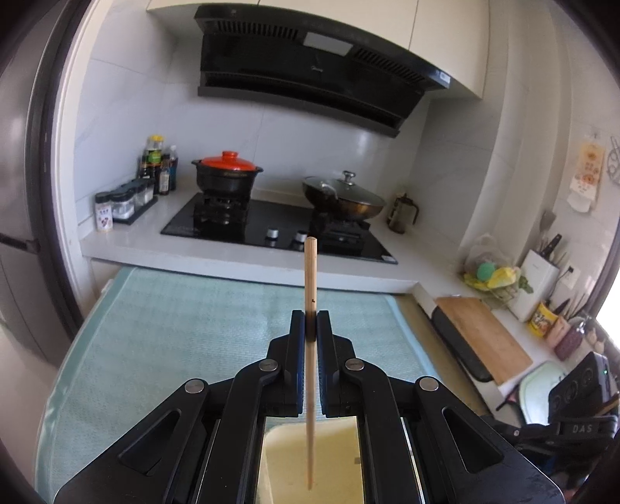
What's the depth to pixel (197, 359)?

Pixel (197, 359) sits about 14.2 in away.

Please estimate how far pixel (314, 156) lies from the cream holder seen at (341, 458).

approx 41.5 in

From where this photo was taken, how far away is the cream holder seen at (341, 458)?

About 8.0 in.

